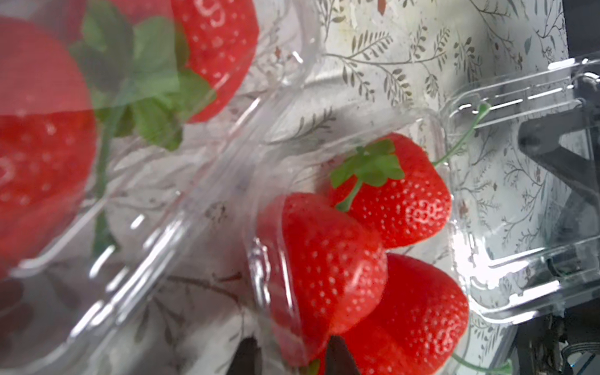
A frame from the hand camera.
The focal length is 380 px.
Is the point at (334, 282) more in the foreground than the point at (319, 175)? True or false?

True

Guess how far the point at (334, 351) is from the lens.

Looks like 9.2 centimetres.

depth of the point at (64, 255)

It's 8.6 centimetres away.

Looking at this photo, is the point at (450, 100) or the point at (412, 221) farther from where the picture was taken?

the point at (450, 100)

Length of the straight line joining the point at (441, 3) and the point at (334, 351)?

It comes to 20.7 centimetres.

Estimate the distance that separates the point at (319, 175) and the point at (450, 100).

About 14.3 centimetres apart.

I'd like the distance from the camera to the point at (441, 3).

Looks like 22.4 centimetres.

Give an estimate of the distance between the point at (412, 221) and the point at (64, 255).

Just about 9.6 centimetres.

